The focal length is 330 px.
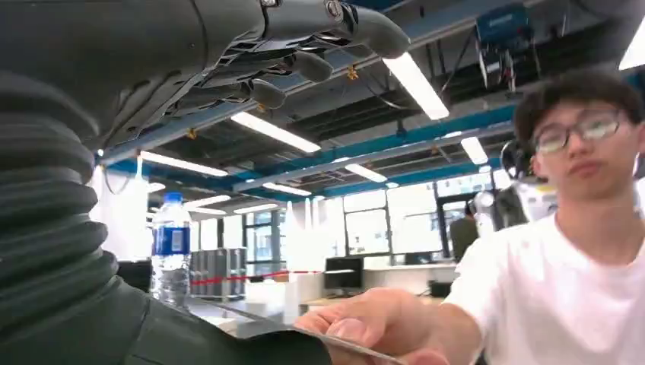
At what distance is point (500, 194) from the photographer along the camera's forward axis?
4.867 ft

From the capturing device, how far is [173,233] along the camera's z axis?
0.55m

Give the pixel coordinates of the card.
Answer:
(337,343)

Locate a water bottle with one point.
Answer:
(171, 255)
